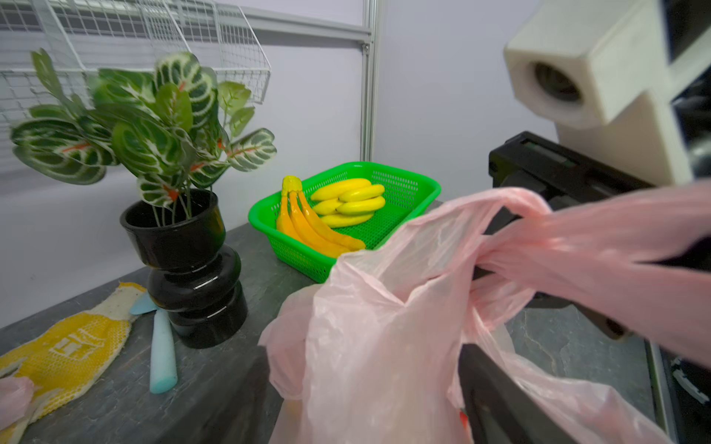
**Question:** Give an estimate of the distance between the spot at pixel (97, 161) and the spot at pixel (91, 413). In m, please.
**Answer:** That's roughly 0.257 m.

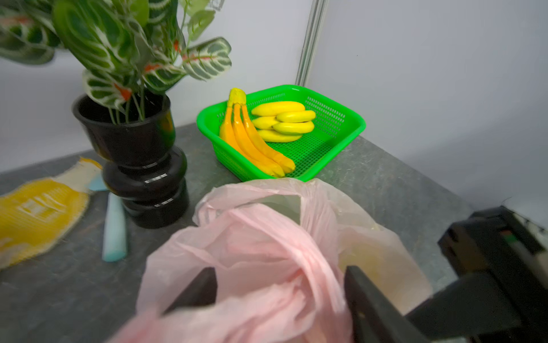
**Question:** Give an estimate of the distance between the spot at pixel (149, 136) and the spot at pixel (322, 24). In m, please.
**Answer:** That's roughly 0.708 m.

